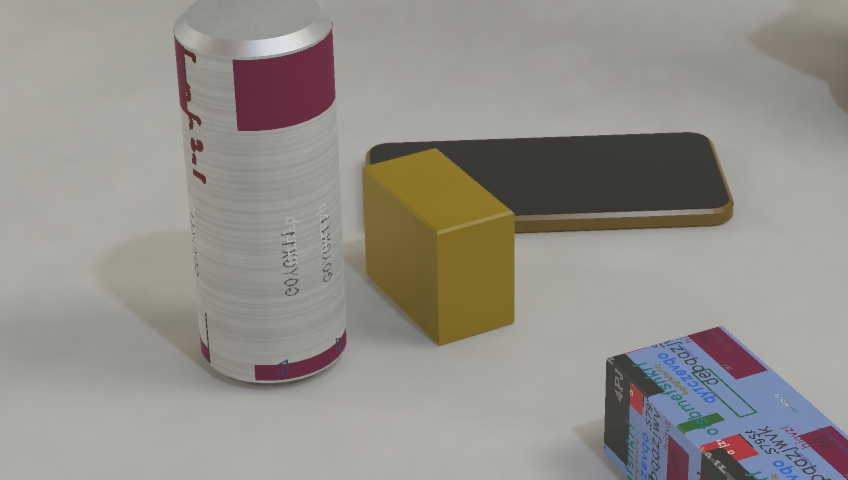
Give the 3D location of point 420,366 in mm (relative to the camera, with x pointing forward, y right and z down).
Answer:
(746, -1, 46)

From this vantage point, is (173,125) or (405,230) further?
(173,125)

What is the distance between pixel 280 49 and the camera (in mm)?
671

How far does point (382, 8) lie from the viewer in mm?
1029

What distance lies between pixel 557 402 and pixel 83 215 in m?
0.23

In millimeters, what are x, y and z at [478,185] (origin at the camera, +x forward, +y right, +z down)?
(763, 20, -20)

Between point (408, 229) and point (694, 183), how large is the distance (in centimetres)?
14.9

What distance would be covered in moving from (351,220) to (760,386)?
233 millimetres

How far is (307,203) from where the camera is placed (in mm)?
702

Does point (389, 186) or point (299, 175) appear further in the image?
point (389, 186)

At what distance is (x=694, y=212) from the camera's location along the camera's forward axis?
82.6cm

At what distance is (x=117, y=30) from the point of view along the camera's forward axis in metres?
1.01

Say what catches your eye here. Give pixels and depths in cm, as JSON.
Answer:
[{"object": "can", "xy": [263, 186], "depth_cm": 69.2}, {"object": "phone", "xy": [592, 179], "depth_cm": 85.0}]

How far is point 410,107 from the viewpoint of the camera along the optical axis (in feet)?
3.05

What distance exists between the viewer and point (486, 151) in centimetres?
87.4

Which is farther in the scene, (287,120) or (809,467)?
(287,120)

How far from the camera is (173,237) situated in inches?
32.74

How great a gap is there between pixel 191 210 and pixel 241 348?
52 mm
